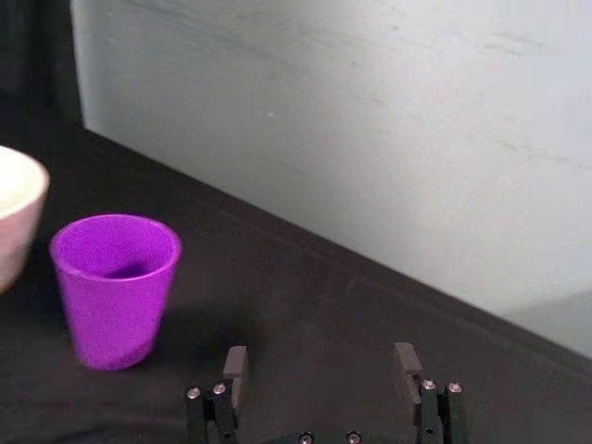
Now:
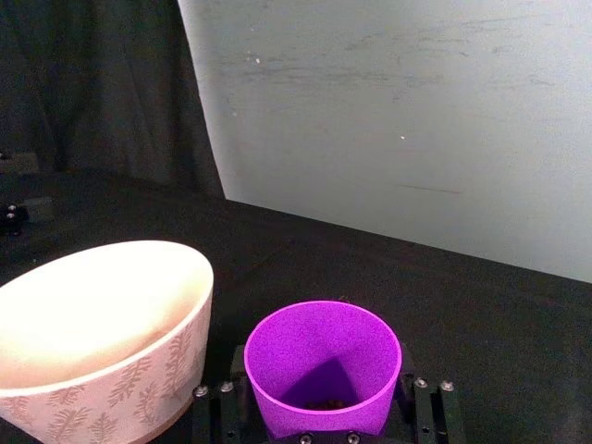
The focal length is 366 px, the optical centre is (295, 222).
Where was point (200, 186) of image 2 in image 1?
[56, 106]
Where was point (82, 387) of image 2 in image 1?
out of view
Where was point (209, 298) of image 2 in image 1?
[38, 202]
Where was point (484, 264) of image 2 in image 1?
[292, 227]
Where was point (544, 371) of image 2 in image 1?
[299, 300]
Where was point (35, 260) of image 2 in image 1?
out of view
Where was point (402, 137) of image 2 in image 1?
[270, 114]
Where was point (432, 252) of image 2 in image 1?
[257, 211]
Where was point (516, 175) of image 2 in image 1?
[348, 170]
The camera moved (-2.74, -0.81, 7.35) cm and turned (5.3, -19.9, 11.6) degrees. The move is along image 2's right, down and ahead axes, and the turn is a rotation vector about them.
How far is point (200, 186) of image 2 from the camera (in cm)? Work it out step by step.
Match in image 1: (56, 106)
Lens distortion: small
Corrected for the turn = (56, 106) rotated by (-5.3, 19.9, -11.6) degrees = (199, 187)
Shift in x = 199 - 200 = -1 px, too small to triangulate
Depth ≈ 85.5 cm
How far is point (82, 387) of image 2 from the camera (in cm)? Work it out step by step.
Match in image 1: out of view, so can't triangulate
Depth ≈ 15.0 cm
